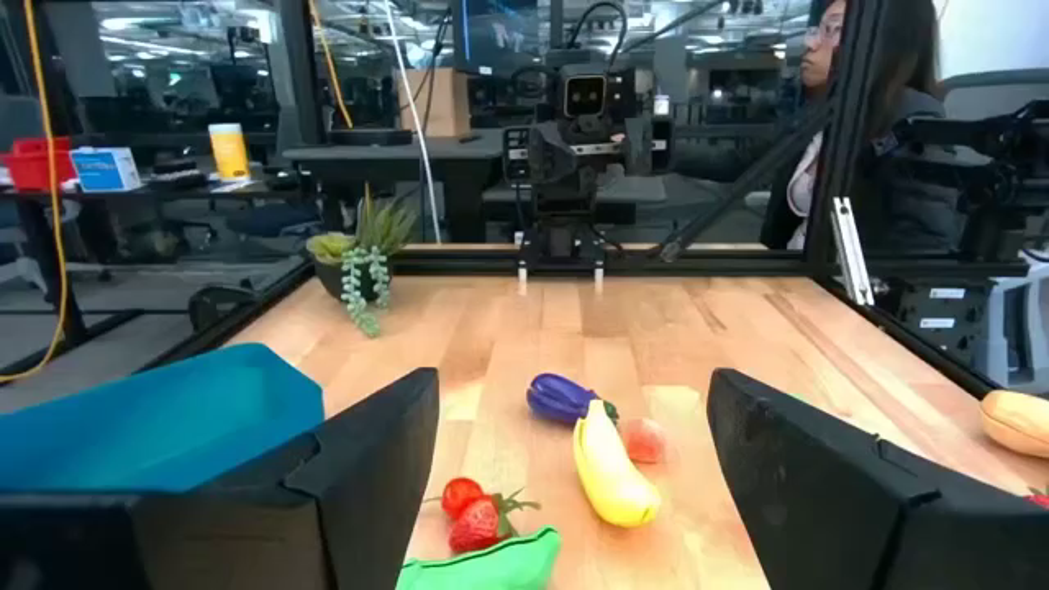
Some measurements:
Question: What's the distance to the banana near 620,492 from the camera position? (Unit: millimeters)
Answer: 295

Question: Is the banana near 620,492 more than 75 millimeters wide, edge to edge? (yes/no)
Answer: No.

